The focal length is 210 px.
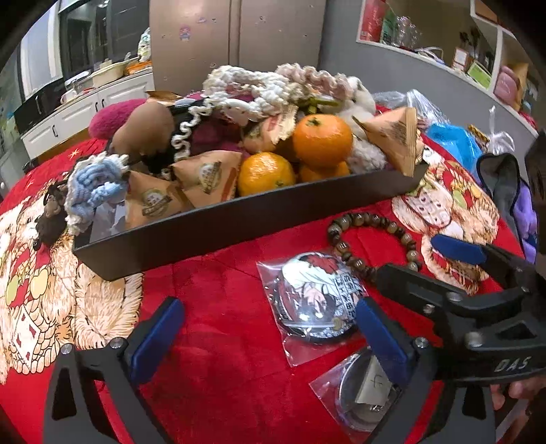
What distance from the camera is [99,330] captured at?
0.293ft

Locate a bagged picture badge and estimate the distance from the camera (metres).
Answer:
[321,294], 0.113 metres

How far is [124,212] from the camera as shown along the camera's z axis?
148 millimetres

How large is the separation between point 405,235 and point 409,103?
0.49 metres

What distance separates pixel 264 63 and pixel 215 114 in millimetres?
1071

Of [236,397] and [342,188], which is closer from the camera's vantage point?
[236,397]

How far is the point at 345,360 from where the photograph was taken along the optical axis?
9.4 centimetres

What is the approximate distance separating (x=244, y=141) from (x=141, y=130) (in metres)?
0.08

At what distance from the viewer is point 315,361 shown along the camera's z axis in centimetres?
9.4

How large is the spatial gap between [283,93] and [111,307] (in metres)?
0.19

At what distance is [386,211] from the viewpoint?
0.17 meters

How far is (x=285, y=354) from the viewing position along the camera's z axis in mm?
96

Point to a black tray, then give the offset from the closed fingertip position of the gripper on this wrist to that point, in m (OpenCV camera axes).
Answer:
[239,219], offset (-0.017, -0.044, -0.011)

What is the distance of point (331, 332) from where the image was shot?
101 millimetres

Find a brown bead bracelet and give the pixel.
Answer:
(374, 241)

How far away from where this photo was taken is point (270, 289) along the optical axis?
0.12m

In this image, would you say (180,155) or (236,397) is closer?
(236,397)

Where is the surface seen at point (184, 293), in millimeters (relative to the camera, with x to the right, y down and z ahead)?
(-50, 34, 114)

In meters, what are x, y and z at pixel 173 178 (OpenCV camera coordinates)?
(-0.058, -0.034, 0.114)

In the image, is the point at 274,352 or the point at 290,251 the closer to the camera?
the point at 274,352
